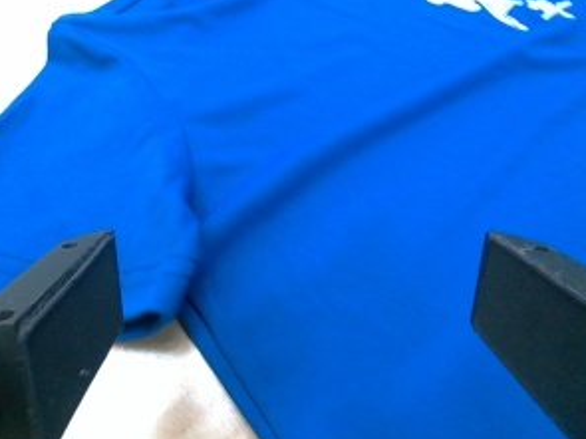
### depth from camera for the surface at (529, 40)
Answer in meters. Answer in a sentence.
From the viewpoint of this photo, the surface at (529, 40) is 0.241 meters away.

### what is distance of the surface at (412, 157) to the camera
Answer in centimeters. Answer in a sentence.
The estimated depth of the surface at (412, 157) from the camera is 19.1 centimeters.

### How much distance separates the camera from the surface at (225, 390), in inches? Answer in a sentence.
Along the camera's viewing axis, the surface at (225, 390) is 5.4 inches out.

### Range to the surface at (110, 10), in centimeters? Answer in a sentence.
Measured from the camera, the surface at (110, 10) is 22.7 centimeters away.

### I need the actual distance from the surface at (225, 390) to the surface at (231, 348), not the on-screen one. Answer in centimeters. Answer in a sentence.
The segment joining the surface at (225, 390) and the surface at (231, 348) has a length of 1.3 centimeters.

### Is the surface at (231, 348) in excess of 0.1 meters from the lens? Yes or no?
yes

